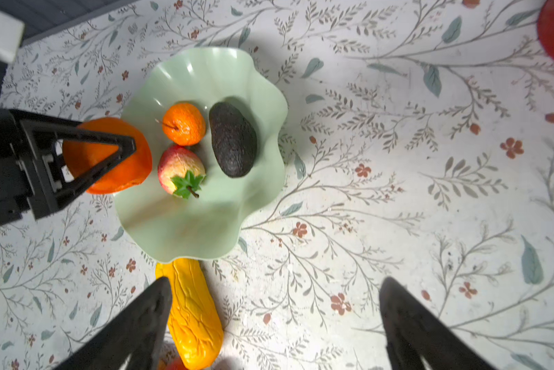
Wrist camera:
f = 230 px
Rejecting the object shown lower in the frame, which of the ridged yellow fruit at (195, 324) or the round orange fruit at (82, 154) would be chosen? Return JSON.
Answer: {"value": "the round orange fruit"}
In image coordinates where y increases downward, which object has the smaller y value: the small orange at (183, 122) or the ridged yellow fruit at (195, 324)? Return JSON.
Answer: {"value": "the small orange"}
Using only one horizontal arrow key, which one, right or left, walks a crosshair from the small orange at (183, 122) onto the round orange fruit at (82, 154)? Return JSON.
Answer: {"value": "left"}
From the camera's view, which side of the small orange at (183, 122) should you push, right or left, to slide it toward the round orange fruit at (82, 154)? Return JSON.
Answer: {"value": "right"}
